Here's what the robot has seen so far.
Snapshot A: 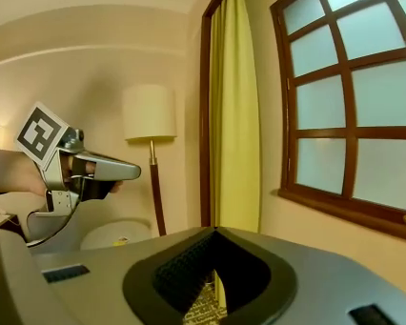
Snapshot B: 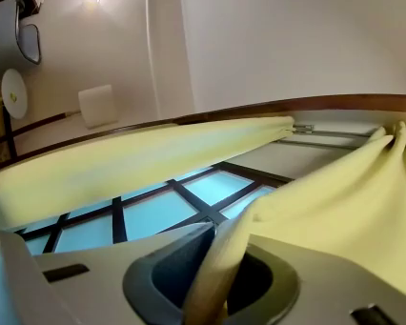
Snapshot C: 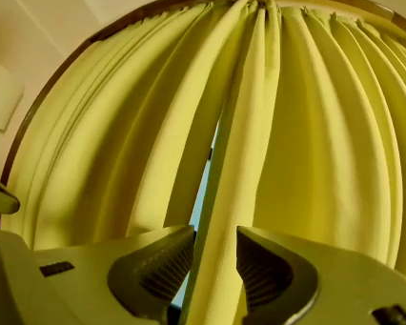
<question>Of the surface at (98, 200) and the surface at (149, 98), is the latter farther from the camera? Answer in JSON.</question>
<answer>{"answer": true}</answer>
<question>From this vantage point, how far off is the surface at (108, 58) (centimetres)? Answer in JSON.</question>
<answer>{"answer_cm": 55}</answer>
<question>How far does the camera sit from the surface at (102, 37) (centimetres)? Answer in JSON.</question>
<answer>{"answer_cm": 73}</answer>
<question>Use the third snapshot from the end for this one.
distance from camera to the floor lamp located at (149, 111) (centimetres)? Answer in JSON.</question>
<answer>{"answer_cm": 93}</answer>
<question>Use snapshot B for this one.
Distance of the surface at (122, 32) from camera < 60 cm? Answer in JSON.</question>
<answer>{"answer": false}</answer>
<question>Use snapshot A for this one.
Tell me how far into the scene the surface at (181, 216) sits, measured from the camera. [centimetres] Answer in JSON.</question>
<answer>{"answer_cm": 149}</answer>
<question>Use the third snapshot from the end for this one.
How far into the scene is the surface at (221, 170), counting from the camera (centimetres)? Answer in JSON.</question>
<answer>{"answer_cm": 68}</answer>
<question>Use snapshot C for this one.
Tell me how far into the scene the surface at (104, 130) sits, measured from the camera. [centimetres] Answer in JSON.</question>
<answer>{"answer_cm": 34}</answer>
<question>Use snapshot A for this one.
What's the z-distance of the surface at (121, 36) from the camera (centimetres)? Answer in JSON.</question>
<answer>{"answer_cm": 109}</answer>
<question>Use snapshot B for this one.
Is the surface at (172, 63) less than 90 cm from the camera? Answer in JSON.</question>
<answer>{"answer": false}</answer>
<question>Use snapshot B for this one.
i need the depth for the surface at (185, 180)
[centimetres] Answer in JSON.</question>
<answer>{"answer_cm": 67}</answer>
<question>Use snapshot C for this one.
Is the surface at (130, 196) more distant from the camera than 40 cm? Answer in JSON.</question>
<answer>{"answer": false}</answer>
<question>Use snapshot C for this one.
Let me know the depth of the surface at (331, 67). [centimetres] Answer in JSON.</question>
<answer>{"answer_cm": 25}</answer>
